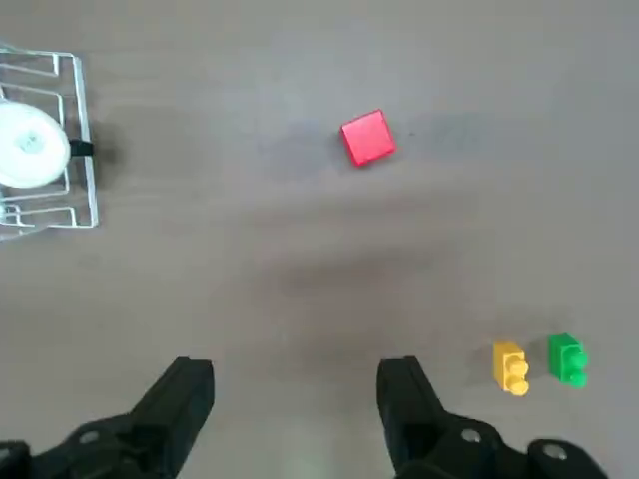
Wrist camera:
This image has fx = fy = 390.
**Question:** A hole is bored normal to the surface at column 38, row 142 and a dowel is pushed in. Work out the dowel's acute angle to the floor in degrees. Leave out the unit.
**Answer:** 47

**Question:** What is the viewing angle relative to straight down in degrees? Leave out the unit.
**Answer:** 13

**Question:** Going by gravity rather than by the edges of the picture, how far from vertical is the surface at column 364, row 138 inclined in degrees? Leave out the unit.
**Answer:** 89

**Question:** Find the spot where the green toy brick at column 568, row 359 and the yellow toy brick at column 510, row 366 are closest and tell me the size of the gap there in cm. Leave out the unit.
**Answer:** 5.2

